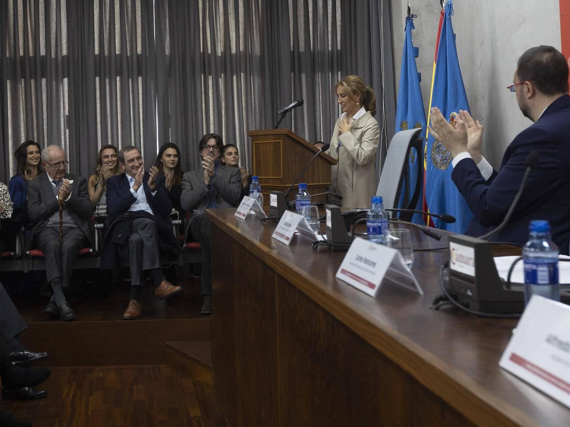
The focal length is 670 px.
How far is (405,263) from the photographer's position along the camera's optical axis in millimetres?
1144

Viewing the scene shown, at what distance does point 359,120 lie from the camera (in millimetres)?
4044

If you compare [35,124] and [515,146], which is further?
[35,124]

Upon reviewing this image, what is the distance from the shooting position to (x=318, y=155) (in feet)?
12.1

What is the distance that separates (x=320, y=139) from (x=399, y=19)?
49.2 inches

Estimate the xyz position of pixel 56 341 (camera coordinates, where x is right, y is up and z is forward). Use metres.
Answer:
(-1.41, -0.79, 4.06)

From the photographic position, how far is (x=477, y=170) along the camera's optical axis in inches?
87.2

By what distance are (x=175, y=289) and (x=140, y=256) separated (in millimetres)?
326

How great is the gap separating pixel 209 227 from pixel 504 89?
6.71 ft

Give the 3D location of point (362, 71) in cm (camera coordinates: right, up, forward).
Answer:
(67, 123, 592)

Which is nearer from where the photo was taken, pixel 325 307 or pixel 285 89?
pixel 325 307

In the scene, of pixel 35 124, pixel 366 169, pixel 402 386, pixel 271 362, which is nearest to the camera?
pixel 402 386

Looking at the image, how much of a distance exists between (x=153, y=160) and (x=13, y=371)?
2.89m

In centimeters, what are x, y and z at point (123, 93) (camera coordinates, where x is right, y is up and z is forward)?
(-144, 108, 594)

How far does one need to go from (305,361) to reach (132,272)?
10.3 feet

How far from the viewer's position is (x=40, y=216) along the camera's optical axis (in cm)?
462

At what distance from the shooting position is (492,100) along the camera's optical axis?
403cm

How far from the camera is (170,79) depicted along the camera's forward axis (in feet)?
19.7

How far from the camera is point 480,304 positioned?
0.98 meters

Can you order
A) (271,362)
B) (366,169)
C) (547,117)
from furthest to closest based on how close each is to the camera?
(366,169) > (547,117) > (271,362)

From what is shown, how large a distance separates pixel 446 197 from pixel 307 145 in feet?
2.84

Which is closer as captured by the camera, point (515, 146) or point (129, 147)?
point (515, 146)

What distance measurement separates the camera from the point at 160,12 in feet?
19.7
